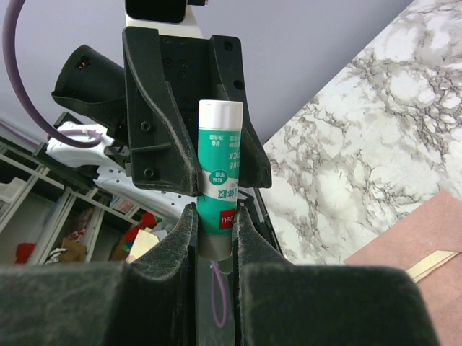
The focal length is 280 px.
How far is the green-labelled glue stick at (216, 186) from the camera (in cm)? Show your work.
True size ~ 7.1 cm
Edges: (212, 259), (221, 100)
Size in the image = sqrt((221 - 212)**2 + (259 - 100)**2) = 159 px
Depth = focal length * true size / size in the image = 280 * 7.1 / 159 = 12.5 cm
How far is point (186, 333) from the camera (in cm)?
7.0
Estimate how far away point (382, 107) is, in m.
0.52
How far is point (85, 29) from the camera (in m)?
0.59
